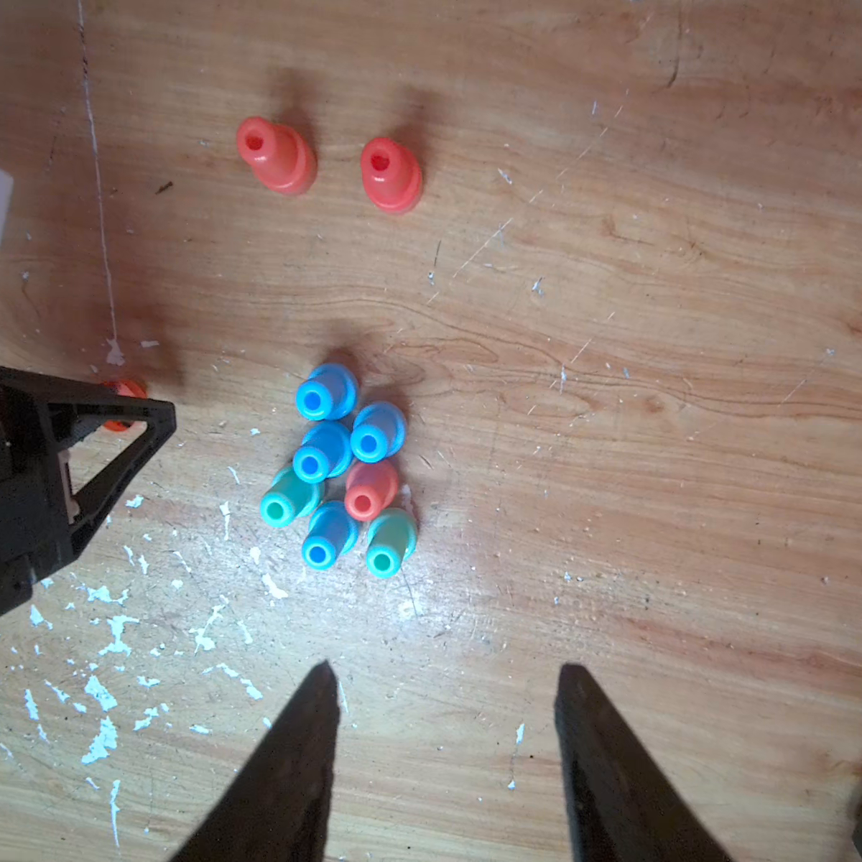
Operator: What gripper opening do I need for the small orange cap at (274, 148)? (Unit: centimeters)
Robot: To grasp the small orange cap at (274, 148), the gripper must open about 2.5 cm.
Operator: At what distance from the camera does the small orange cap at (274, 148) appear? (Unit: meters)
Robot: The distance between the lens and the small orange cap at (274, 148) is 0.197 m.
